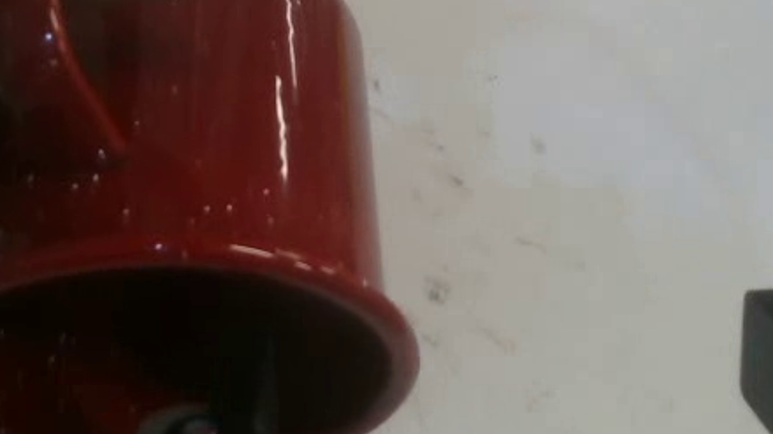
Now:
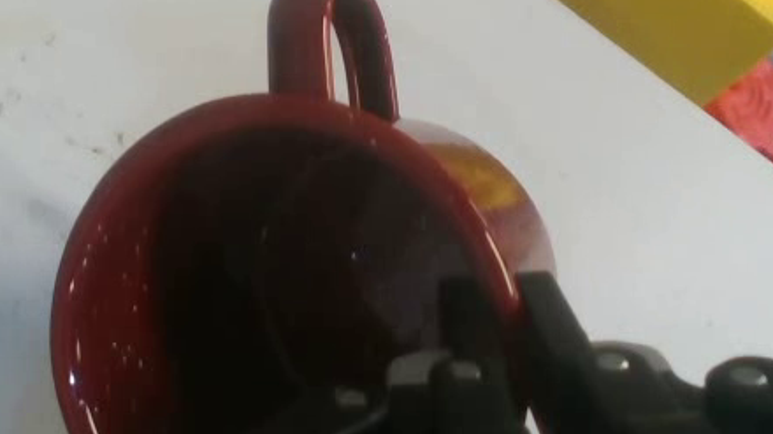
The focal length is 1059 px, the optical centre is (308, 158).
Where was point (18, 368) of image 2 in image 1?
hidden
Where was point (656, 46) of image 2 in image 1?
out of view
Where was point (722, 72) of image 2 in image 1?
out of view
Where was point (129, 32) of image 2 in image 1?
out of view
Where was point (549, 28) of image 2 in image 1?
out of view
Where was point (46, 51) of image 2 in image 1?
out of view
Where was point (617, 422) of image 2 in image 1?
on the gripper
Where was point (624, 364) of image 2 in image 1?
on the gripper
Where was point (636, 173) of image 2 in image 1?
out of view
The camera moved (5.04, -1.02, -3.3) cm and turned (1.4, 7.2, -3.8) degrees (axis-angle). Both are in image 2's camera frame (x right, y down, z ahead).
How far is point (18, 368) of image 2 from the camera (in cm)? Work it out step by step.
Same point in image 1: hidden, so can't triangulate
Depth ≈ 34.1 cm
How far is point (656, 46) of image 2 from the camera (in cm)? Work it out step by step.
Same point in image 1: out of view, so can't triangulate
Depth ≈ 84.8 cm
